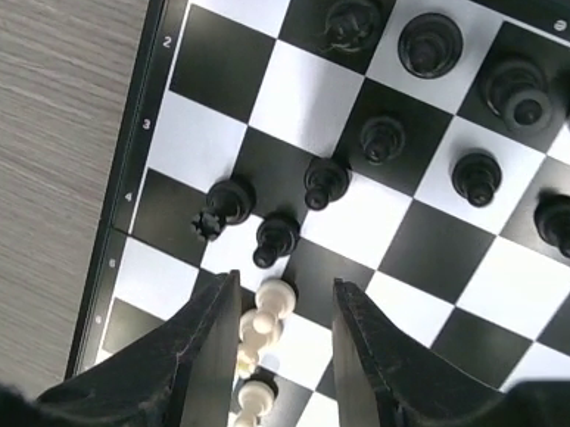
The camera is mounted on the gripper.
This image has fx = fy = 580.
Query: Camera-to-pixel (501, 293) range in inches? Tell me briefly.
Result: Roughly 8.0 inches.
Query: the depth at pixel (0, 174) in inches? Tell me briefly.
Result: Close to 10.3 inches.
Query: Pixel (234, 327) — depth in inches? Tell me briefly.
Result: Looks like 5.6 inches.
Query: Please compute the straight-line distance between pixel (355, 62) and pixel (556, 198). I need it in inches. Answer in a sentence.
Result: My estimate is 3.1 inches.
